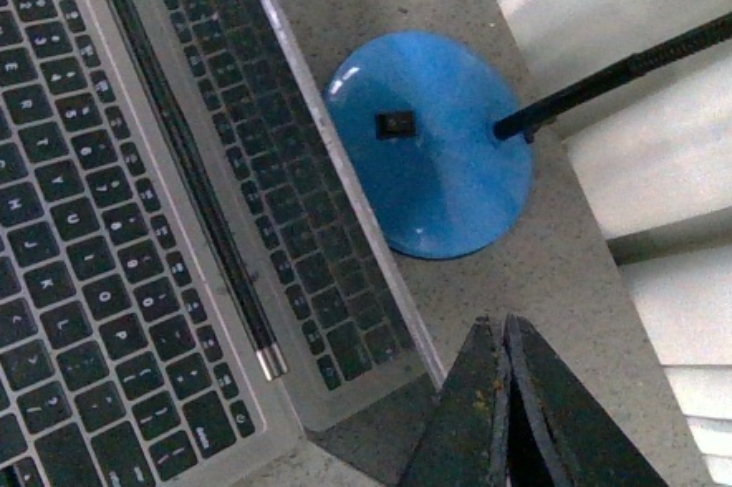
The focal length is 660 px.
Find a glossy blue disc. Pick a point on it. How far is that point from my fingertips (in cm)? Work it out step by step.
Where the fingertips would meet: at (481, 338), depth: about 10.0 cm
Glossy blue disc: at (446, 189), depth: about 37.7 cm
Forward = object depth - fingertip depth = 37.7 - 10.0 = 27.7 cm
Right of the fingertips: about 0.1 cm
Down from the fingertips: about -2.3 cm
Distance = sqrt(forward^2 + right^2 + down^2) = sqrt(27.7^2 + 0.1^2 + (-2.3)^2) = 27.8 cm
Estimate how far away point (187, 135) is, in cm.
33.2
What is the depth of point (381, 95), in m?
0.375
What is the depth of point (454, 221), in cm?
37.9
